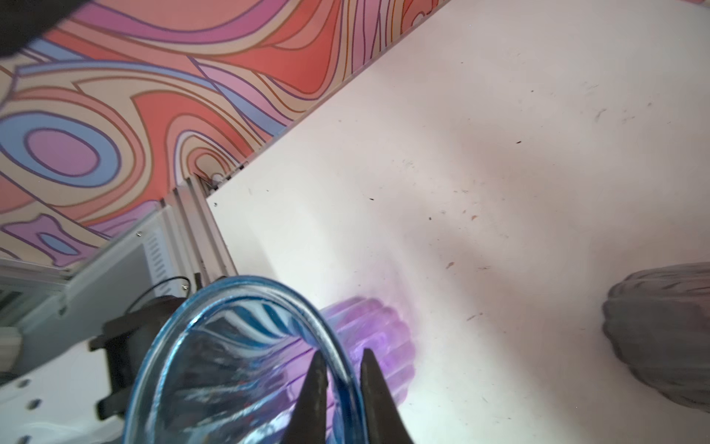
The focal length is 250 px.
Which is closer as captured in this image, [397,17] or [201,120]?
[201,120]

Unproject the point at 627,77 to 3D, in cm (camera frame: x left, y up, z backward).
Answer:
(-36.8, 17.2, -31.8)

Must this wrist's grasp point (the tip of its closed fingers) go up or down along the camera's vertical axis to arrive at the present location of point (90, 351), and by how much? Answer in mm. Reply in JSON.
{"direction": "down", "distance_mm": 42}

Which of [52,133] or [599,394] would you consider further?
[52,133]

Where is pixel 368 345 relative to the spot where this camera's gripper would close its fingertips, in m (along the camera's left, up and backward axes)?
(-0.033, -0.081, -0.186)

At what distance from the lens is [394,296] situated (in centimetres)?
29.7

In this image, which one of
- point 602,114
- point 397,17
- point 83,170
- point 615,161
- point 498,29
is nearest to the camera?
point 615,161

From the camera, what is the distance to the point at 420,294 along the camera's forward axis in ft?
0.950

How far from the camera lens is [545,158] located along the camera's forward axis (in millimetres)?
307

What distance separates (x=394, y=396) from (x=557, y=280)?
20.6cm

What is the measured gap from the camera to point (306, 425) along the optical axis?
0.061 metres

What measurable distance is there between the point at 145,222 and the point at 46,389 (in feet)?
1.092

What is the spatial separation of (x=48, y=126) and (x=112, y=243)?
211 mm

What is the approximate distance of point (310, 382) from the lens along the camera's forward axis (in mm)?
75

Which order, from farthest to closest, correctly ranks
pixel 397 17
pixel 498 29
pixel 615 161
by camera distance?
pixel 397 17
pixel 498 29
pixel 615 161

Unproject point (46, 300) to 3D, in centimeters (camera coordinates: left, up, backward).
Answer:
(52.2, -13.1, -43.9)

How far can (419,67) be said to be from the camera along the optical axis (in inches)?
16.27

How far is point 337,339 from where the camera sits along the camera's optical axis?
0.087m

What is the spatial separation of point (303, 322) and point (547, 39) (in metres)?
0.513

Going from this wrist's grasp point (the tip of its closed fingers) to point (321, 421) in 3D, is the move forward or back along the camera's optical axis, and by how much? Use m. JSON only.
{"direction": "back", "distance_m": 0.031}

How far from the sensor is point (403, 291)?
11.64 inches

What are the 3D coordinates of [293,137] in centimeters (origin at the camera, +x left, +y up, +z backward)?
(8.2, 13.5, -43.0)

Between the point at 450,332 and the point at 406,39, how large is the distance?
0.454 metres

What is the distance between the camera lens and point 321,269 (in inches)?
13.09

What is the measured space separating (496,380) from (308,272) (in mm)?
233

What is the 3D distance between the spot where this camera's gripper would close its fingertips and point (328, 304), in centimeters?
22.5
